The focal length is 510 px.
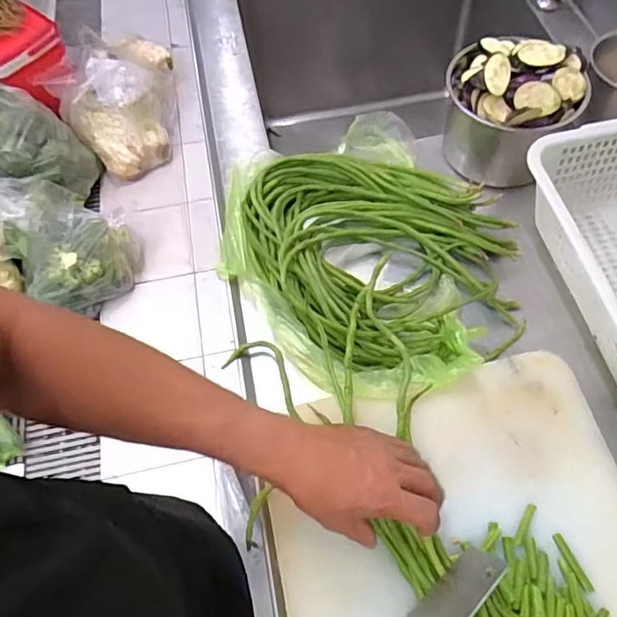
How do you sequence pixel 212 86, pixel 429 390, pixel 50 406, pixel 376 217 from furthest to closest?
pixel 212 86, pixel 376 217, pixel 429 390, pixel 50 406

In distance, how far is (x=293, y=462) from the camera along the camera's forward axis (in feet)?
1.308

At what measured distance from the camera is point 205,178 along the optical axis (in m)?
1.825

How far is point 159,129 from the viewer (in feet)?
6.050

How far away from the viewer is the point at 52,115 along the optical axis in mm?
1719

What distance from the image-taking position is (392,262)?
0.663m

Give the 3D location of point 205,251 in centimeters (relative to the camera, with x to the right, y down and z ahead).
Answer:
(-34.1, -18.9, 174.9)

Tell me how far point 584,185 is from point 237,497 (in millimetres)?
838

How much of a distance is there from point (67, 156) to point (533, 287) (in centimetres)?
154.9

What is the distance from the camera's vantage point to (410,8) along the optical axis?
1.136 m

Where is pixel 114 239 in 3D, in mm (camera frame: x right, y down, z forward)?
(-563, -200, 1554)

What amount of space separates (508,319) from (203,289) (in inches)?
50.18

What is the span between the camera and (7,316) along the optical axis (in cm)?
33.3

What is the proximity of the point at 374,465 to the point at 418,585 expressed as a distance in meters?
0.130

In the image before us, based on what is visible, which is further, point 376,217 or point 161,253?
point 161,253

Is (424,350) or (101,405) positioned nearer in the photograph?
(101,405)

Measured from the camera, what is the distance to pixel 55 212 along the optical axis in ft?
4.985

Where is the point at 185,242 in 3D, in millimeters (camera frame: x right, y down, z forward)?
(-407, -221, 1764)

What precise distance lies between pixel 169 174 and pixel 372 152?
1298 mm

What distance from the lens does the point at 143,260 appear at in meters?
1.637

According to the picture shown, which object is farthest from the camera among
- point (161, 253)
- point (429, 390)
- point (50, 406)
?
point (161, 253)

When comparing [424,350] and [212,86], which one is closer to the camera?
[424,350]

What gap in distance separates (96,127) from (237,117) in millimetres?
1164
